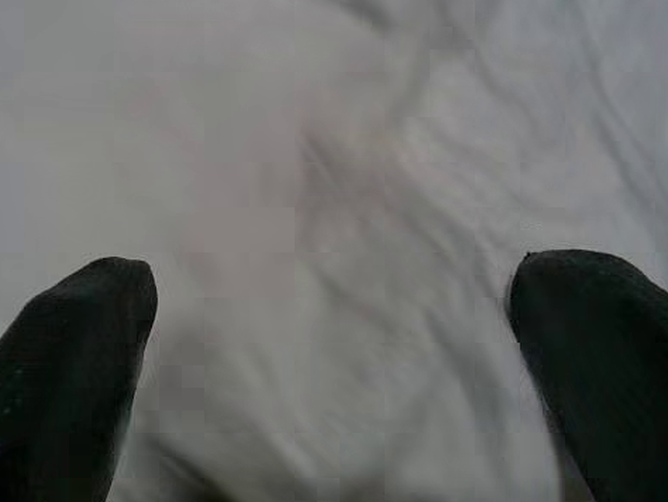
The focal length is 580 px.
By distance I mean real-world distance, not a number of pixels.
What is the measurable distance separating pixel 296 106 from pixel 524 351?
0.08 meters

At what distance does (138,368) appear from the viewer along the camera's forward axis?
95mm

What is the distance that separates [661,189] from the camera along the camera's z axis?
11.7 cm

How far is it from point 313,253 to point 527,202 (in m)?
0.04

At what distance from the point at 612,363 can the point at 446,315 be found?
0.03 metres

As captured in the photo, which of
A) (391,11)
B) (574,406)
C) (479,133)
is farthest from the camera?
(391,11)

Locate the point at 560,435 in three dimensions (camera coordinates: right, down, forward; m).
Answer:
(0.034, 0.028, 0.089)

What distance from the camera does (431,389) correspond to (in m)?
0.10

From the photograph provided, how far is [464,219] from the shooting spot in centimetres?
11.5

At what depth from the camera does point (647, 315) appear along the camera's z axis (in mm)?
76

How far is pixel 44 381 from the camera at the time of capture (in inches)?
2.53

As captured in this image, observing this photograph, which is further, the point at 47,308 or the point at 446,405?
the point at 446,405

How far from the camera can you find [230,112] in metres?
0.15

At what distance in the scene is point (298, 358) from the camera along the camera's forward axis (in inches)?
4.19

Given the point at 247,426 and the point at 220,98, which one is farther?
the point at 220,98

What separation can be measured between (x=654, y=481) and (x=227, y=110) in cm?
12.6

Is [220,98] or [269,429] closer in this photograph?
[269,429]

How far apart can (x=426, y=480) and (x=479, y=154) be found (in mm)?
67

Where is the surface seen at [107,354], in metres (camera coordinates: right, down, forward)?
(-0.032, 0.014, 0.078)

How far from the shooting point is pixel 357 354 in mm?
106

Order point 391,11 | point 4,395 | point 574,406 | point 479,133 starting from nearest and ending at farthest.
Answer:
point 4,395, point 574,406, point 479,133, point 391,11

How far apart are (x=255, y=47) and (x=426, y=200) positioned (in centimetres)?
7.7

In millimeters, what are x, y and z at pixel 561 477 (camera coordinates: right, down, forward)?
(37, 36, 95)
